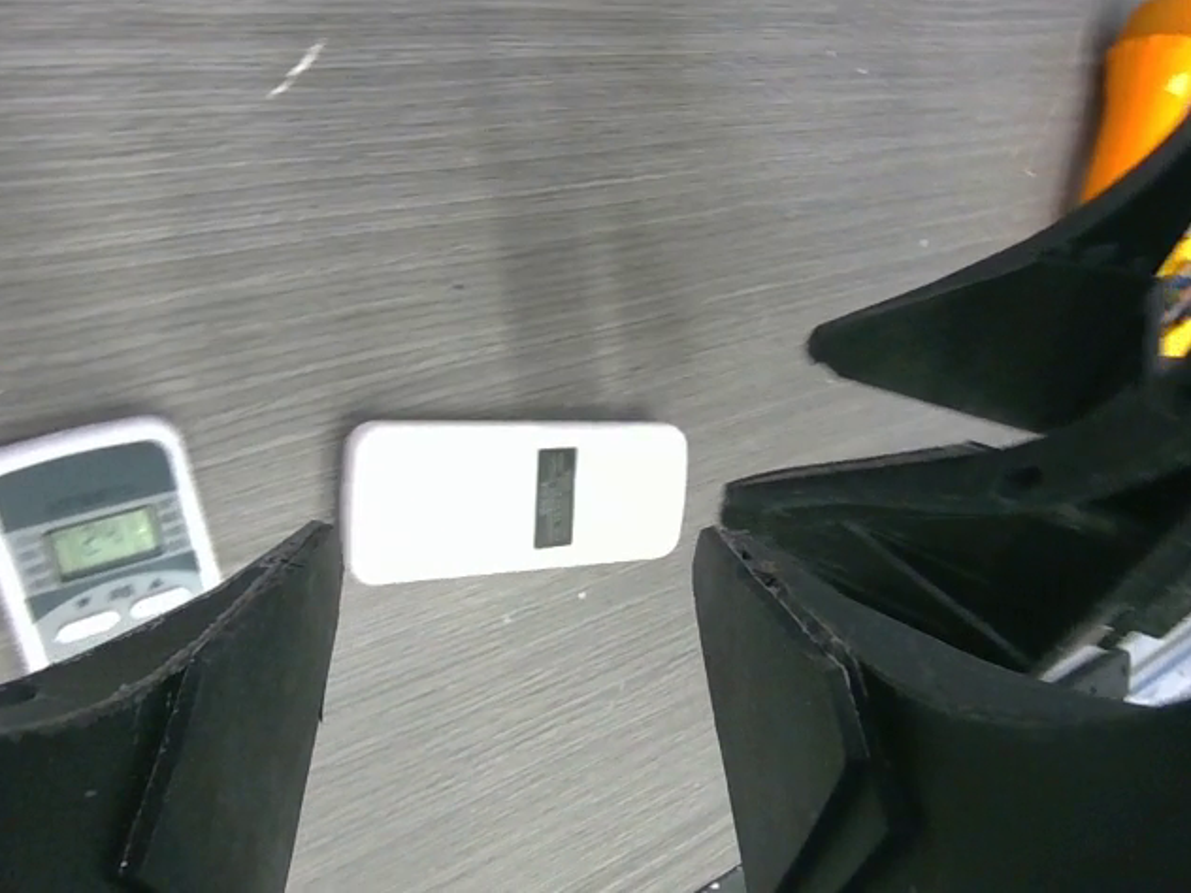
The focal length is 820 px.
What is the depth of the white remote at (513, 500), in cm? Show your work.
Actual size ≈ 5.4 cm
Edge pixels: (513, 421), (513, 571)
Size in pixels = 571 - 421 = 150 px
Distance from the camera = focal length × actual size / size in pixels = 820 × 5.4 / 150 = 29.5 cm
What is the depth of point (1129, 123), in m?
0.442
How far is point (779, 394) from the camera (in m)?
0.371
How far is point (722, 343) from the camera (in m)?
0.350
